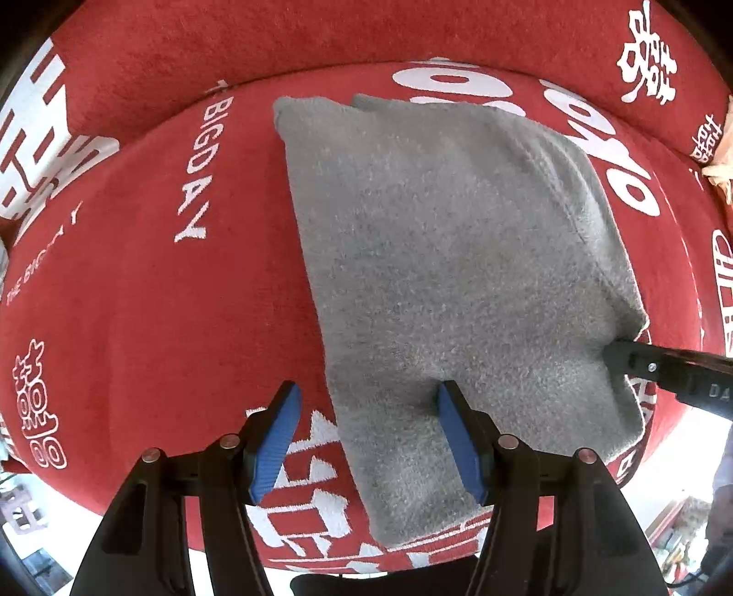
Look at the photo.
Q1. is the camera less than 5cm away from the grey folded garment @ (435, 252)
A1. No.

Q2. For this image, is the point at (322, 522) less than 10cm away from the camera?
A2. No.

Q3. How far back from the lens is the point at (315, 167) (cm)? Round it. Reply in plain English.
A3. Measured from the camera, the point at (315, 167) is 13cm away.

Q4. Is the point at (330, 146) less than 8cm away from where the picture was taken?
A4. No.

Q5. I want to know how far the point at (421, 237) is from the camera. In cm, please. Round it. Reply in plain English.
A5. Seen from the camera, the point at (421, 237) lies at a depth of 12cm.

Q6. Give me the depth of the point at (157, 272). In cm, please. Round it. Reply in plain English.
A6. The point at (157, 272) appears at a camera distance of 18cm.

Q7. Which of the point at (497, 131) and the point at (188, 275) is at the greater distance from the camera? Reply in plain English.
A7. Seen from the camera, of the point at (497, 131) and the point at (188, 275) the further one is the point at (188, 275).

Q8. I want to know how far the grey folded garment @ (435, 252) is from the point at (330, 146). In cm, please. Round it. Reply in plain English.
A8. The estimated distance from the point at (330, 146) to the grey folded garment @ (435, 252) is 8cm.

